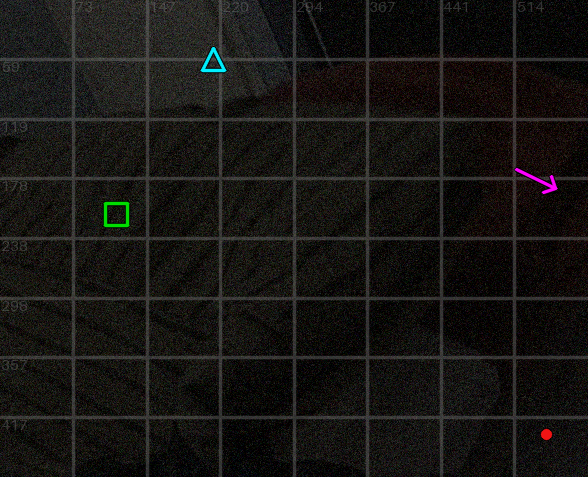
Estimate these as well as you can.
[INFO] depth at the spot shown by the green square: 17.3 cm
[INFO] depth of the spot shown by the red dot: 27.1 cm
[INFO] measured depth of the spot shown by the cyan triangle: 159.5 cm
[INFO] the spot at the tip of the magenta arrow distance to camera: 26.7 cm
